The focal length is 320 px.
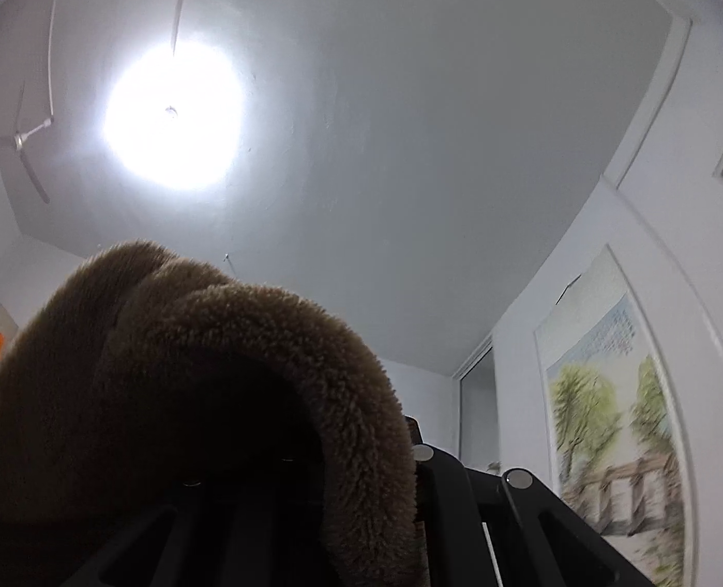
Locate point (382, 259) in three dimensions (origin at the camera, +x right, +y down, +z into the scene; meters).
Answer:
(0.141, -0.228, 2.146)

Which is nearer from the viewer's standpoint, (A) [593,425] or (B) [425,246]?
(A) [593,425]

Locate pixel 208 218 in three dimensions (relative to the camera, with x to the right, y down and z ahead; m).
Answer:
(-1.088, -0.544, 2.045)

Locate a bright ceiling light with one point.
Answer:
(174,114)

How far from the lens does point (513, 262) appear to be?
2.02m

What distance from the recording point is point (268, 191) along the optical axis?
72.73 inches

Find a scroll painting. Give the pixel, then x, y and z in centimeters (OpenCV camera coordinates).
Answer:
[618,434], at (109.9, 58.5, 92.4)

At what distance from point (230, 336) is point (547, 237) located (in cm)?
220.7

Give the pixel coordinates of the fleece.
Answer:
(251,357)

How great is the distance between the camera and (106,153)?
1.66 meters

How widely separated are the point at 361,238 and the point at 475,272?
0.82m

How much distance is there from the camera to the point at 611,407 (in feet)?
3.38

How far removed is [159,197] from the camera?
76.37 inches

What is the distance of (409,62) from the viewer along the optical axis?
122.3 cm

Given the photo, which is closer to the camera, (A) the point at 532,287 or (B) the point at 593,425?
(B) the point at 593,425

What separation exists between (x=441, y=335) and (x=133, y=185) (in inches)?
109.80

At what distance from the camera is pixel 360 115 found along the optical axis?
1455 mm

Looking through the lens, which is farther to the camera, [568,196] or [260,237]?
[260,237]

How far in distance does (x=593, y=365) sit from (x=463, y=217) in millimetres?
1132

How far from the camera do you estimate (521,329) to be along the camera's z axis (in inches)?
82.06
